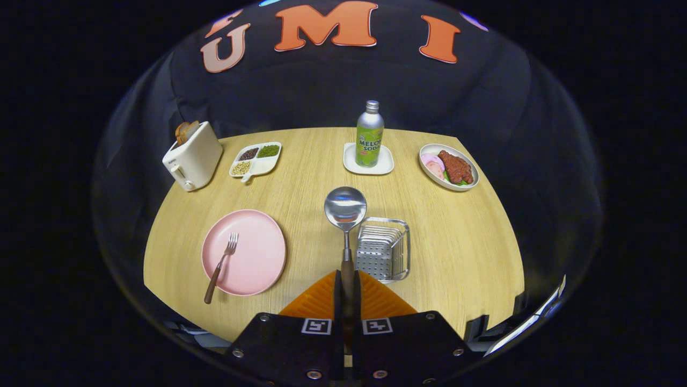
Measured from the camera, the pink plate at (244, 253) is 29.9 cm away.
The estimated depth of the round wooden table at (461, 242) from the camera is 31.1 cm.
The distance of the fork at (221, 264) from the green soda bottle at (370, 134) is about 43.3 cm.
